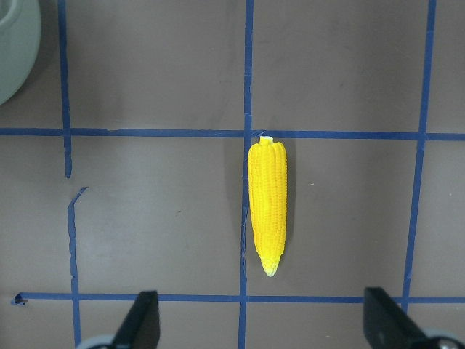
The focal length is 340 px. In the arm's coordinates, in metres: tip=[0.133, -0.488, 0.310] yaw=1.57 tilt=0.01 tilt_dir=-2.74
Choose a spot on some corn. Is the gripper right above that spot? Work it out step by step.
Corn: at (268, 207)
Where the gripper would land: (244, 197)
Offset right in the image ≈ 0.029 m
Offset up in the image ≈ -0.006 m
Image right, in the arm's axes = (cos(yaw), sin(yaw)) = (cos(1.57), sin(1.57)) = (0.001, 1.000)
Image up, in the arm's axes = (-sin(yaw), cos(yaw)) = (-1.000, 0.001)
Move = offset right × image right + offset up × image up = 0.029 × (0.001, 1.000) + (-0.006) × (-1.000, 0.001) = (0.006, 0.029) m
New position = tip + move = (0.133, -0.488) + (0.006, 0.029) = (0.139, -0.459) m
Length of the move = √(0.006² + 0.029²) = 0.030 m
Lined up (within 0.02 m)? 0.030 ≥ 0.02, so no
